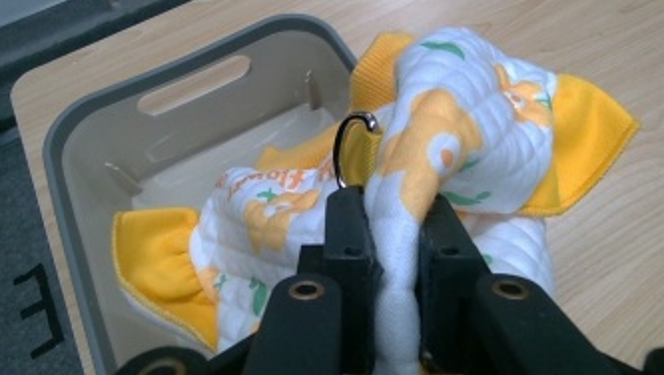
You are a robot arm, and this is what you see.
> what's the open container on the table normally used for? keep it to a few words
storing or carrying things
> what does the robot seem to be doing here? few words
moving clothing into or out of a bin
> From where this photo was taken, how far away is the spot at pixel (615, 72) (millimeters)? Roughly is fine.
361 millimeters
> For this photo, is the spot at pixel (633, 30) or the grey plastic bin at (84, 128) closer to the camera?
the grey plastic bin at (84, 128)
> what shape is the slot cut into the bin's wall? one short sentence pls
It's a long, narrow slot with rounded ends.
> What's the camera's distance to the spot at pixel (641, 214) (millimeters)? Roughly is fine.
304 millimeters
